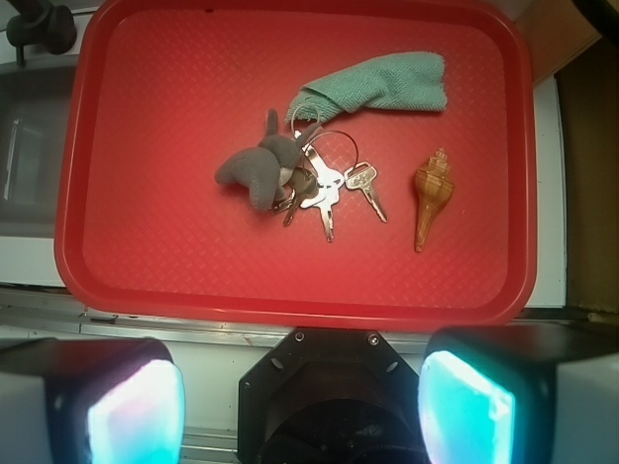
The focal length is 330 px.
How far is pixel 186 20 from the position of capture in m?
0.291

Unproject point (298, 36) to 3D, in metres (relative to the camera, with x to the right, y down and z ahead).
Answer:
(-0.009, -0.179, 0.294)

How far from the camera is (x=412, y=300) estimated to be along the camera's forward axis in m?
0.280

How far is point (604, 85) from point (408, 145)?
0.577 ft

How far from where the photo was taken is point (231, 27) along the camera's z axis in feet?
0.958

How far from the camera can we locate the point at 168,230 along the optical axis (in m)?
0.275

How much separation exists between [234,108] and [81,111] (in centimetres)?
13.7

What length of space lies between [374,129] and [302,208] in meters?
0.095

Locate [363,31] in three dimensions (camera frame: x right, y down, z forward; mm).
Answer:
(51, -185, 297)

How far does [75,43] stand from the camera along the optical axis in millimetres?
288

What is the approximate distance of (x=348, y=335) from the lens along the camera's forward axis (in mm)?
259

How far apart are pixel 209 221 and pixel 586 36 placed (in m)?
0.332

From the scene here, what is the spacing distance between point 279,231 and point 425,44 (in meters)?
0.219

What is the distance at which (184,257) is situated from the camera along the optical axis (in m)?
0.274

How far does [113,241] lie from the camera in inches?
10.71

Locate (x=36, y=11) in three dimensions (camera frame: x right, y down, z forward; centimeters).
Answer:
(-24.4, -20.0, 24.9)

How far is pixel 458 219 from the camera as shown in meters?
0.287

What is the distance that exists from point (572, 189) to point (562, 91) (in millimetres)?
99
